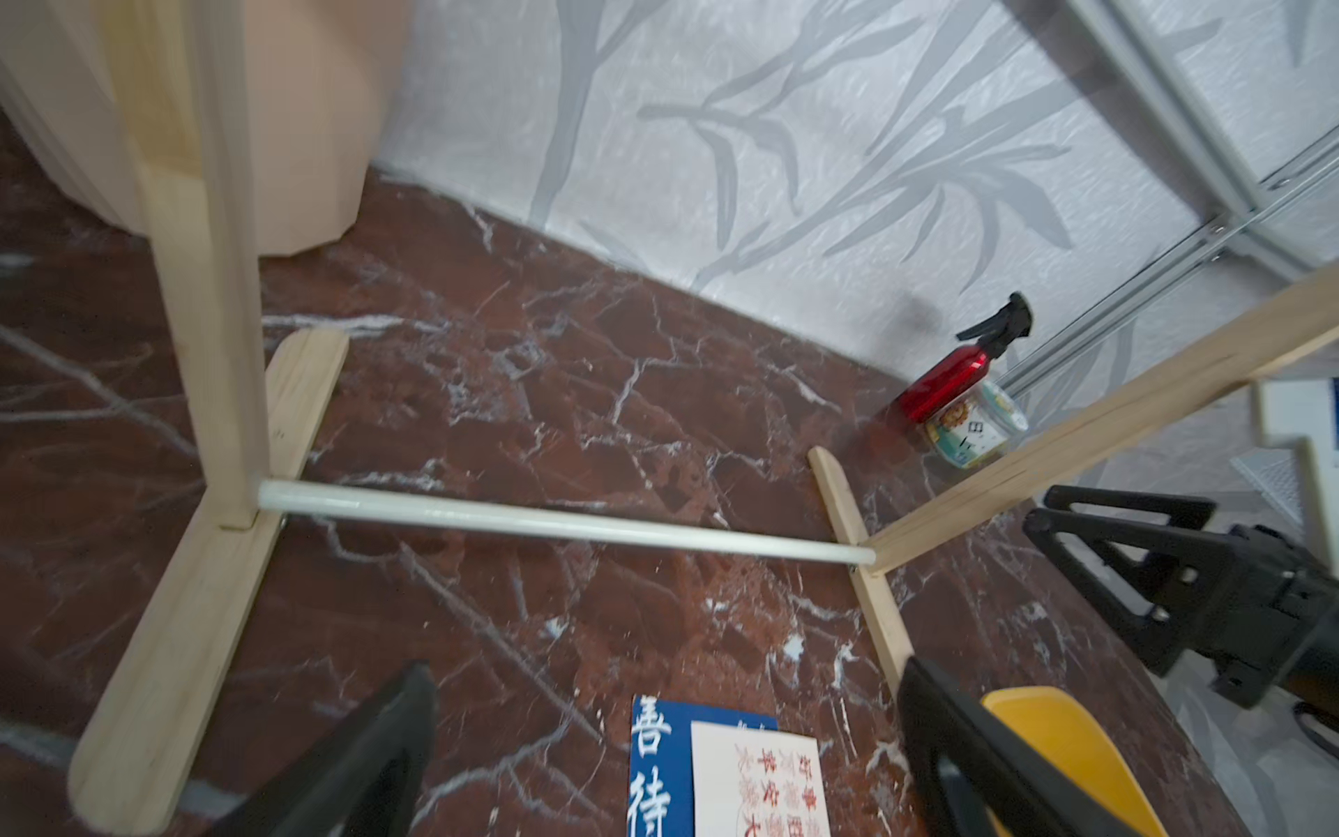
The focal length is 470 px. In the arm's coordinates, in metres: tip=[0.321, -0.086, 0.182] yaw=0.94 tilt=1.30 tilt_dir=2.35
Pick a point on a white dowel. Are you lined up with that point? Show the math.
White dowel: pixel (300, 498)
Where the gripper would land if lowered straight down: (476, 808)
Error right in the picture ≈ -0.112 m
Error up in the picture ≈ 0.096 m
Picture right, in the arm's axes = (cos(yaw), sin(yaw)) = (cos(0.94), sin(0.94)) = (0.590, 0.808)
Picture up, in the arm's axes = (-sin(yaw), cos(yaw)) = (-0.808, 0.590)
Move = error right × picture right + error up × picture up = -0.112 × (0.590, 0.808) + 0.096 × (-0.808, 0.590) = (-0.144, -0.034) m
Target = tip + move = (0.321, -0.086) + (-0.144, -0.034) = (0.177, -0.120) m
Length of the move = √((-0.144)² + (-0.034)²) = 0.148 m
Lined up (within 0.02 m)? 0.148 ≥ 0.02, so no
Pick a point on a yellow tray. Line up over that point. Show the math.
Yellow tray: pixel (1048, 719)
Where the gripper would land if lowered straight down: (476, 808)
Error right in the picture ≈ 0.391 m
Error up in the picture ≈ 0.065 m
Picture right, in the arm's axes = (cos(yaw), sin(yaw)) = (cos(0.94), sin(0.94)) = (0.590, 0.808)
Picture up, in the arm's axes = (-sin(yaw), cos(yaw)) = (-0.808, 0.590)
Move = error right × picture right + error up × picture up = 0.391 × (0.590, 0.808) + 0.065 × (-0.808, 0.590) = (0.178, 0.354) m
Target = tip + move = (0.321, -0.086) + (0.178, 0.354) = (0.499, 0.268) m
Length of the move = √(0.178² + 0.354²) = 0.396 m
Already lined up (within 0.02 m)? 0.396 ≥ 0.02, so no
